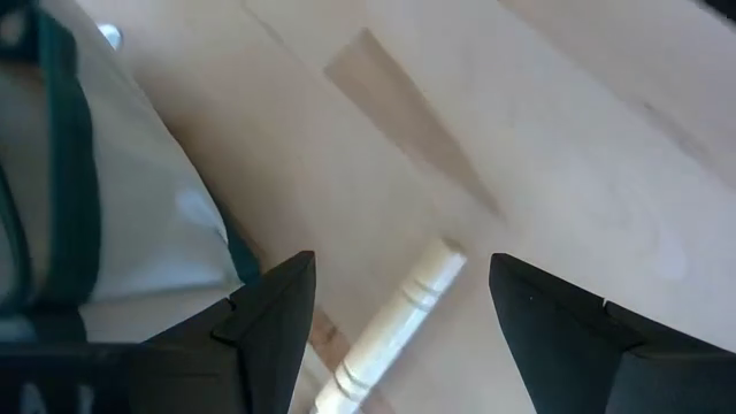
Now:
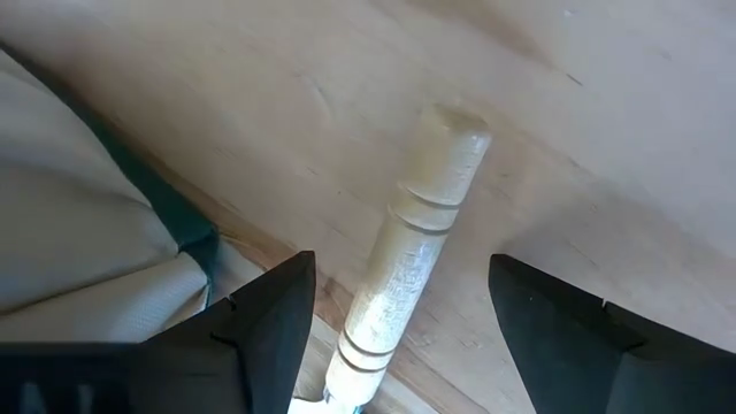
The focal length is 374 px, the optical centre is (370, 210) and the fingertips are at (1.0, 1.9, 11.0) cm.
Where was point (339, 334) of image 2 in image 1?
[335, 367]
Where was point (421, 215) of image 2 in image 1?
[415, 292]
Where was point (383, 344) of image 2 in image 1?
[369, 380]
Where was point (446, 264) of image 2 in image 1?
[420, 336]
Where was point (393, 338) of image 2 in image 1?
[376, 378]
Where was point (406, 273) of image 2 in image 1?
[398, 329]
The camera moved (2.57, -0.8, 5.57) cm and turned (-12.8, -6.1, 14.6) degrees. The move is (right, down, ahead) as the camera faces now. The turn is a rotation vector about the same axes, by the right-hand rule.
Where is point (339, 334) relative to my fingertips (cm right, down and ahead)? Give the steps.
In image 1: (335, 367)
Lens distortion: small
With the camera's turn undone = (335, 367) rotated by (12.8, 6.1, -14.6) degrees = (404, 275)
Parallax in x = 404 − 339 = 65 px
Pixels from centre = 404 − 370 = 34 px
Depth = (focal length × move right − pixels from centre × move ahead) ÷ parallax = (374 × 2.57 − 34 × 5.57) ÷ 65 = (961.18 − 189.38) ÷ 65 = 771.8 ÷ 65 = 11.9 cm
Right of the camera = (x − centre x) × depth ÷ focal length = (339 − 370) × 11.9 ÷ 374 = -1.0 cm
Down from the camera = (y − centre y) × depth ÷ focal length = (334 − 210) × 11.9 ÷ 374 = 3.9 cm
Offset = (right, down, depth) − fingertips = (-1.0, 3.9, 11.9) − (1.0, 1.9, 11.0) = (-2.0, 2.0, 0.9) cm
Would the fingertips close on that exact spot? no
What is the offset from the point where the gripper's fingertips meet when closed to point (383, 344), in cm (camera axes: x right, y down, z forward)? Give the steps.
In image 1: (369, 380)
Lens distortion: small
With the camera's turn undone = (369, 380) rotated by (12.8, 6.1, -14.6) degrees = (438, 279)
Parallax in y = 279 − 344 = -65 px
Pixels from centre = 279 − 210 = 69 px
Depth = (focal length × move down − pixels from centre × move ahead) ÷ parallax = (374 × (-0.8) − 69 × 5.57) ÷ (-65) = (-299.2 − 384.33) ÷ (-65) = -683.53 ÷ (-65) = 10.5 cm
Right of the camera = (x − centre x) × depth ÷ focal length = (383 − 370) × 10.5 ÷ 374 = 0.4 cm
Down from the camera = (y − centre y) × depth ÷ focal length = (344 − 210) × 10.5 ÷ 374 = 3.8 cm
Offset = (right, down, depth) − fingertips = (0.4, 3.8, 10.5) − (1.0, 1.9, 11.0) = (-0.6, 1.9, -0.5) cm
Would the fingertips close on that exact spot? maybe
